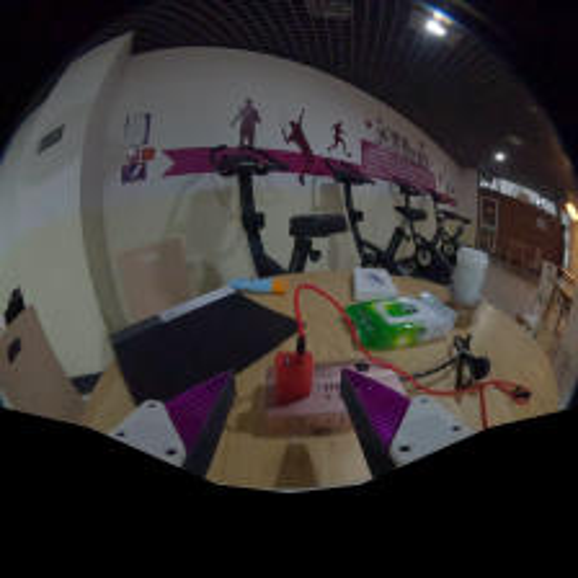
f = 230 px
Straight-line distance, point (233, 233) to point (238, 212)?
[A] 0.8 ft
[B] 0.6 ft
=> [B] 0.6 ft
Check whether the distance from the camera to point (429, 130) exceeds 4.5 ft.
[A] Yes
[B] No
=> [A] Yes
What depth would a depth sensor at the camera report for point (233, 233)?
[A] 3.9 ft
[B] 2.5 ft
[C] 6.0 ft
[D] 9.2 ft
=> [C] 6.0 ft
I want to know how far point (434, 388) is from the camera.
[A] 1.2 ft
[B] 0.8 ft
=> [B] 0.8 ft
